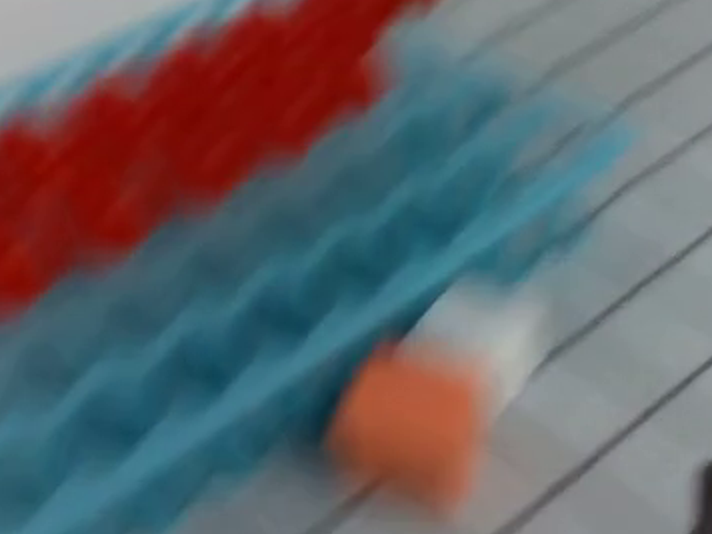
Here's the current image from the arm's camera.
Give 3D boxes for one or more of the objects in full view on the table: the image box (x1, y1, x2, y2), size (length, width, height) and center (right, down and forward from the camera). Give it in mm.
orange block: [326, 344, 488, 514]; [46, 42, 38]; [20, 55, 389] mm
white block: [406, 282, 548, 414]; [64, 34, 30]; [53, 22, 430] mm

